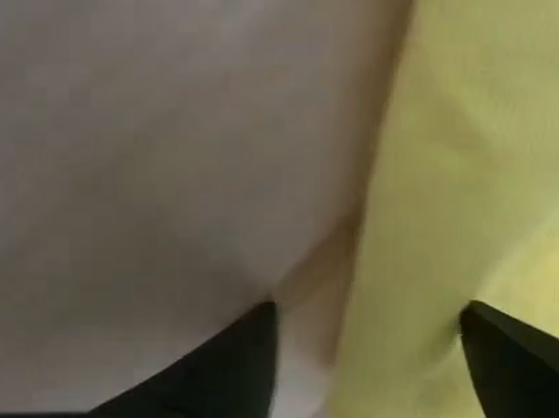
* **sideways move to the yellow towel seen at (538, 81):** 3.5 cm right
